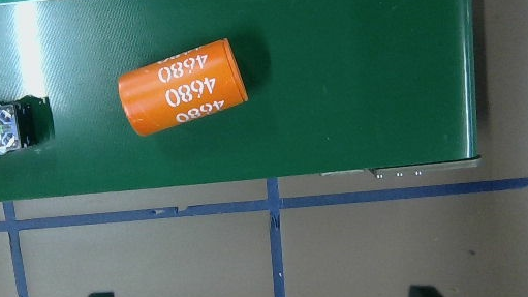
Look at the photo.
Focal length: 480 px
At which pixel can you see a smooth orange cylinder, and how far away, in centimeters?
(183,89), 31.8 cm
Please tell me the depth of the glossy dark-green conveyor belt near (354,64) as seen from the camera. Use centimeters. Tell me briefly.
34.6 cm or so.
